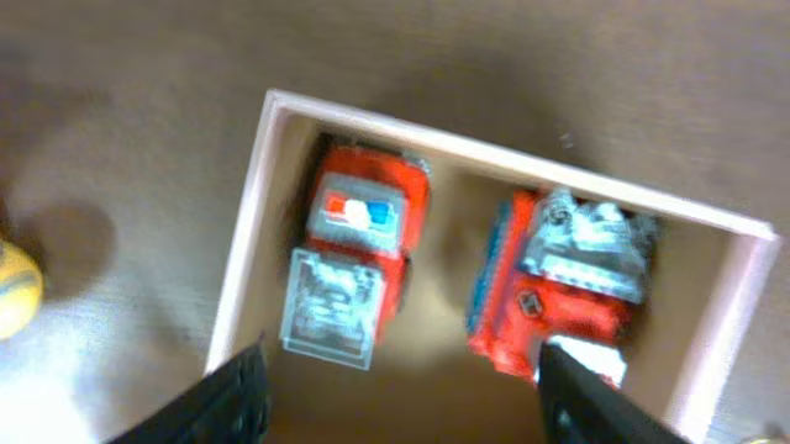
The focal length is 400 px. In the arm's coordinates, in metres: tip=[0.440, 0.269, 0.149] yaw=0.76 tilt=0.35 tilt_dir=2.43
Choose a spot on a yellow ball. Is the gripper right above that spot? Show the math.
Yellow ball: at (20, 273)
Spot straight below the gripper: (399, 279)
Error right in the picture ≈ -0.223 m
Error up in the picture ≈ -0.009 m
Picture right, in the arm's axes = (cos(yaw), sin(yaw)) = (cos(0.76), sin(0.76)) = (0.725, 0.689)
Picture up, in the arm's axes = (-sin(yaw), cos(yaw)) = (-0.689, 0.725)
Move = error right * picture right + error up * picture up = -0.223 * (0.725, 0.689) + (-0.009) * (-0.689, 0.725) = (-0.155, -0.160) m
New position = tip + move = (0.440, 0.269) + (-0.155, -0.160) = (0.285, 0.109) m
Distance to move = sqrt((-0.155)^2 + (-0.160)^2) = 0.223 m
Lined up (within 0.02 m)? 0.223 >= 0.02, so no
